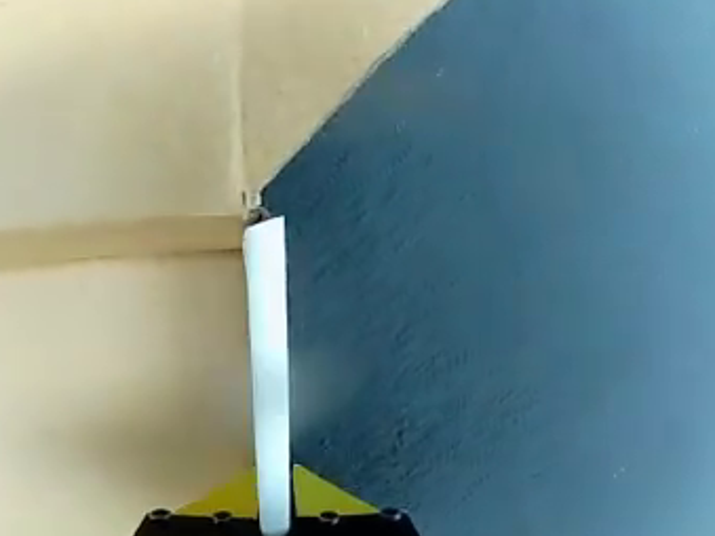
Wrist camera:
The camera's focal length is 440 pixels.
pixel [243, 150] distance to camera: 96 millimetres.
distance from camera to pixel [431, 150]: 111 millimetres.
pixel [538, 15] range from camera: 122 millimetres.
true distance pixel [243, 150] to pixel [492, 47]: 80 millimetres.
